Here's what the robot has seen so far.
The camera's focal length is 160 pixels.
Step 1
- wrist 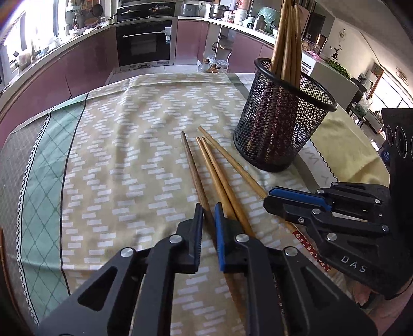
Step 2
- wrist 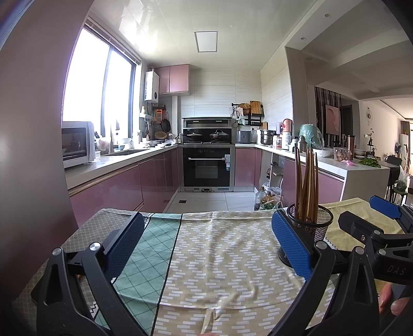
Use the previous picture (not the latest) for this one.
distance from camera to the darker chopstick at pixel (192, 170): 15.4cm
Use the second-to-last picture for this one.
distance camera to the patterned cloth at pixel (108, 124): 17.5cm
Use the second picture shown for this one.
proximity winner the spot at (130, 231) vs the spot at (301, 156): the spot at (130, 231)
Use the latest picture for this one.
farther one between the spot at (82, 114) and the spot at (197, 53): the spot at (197, 53)
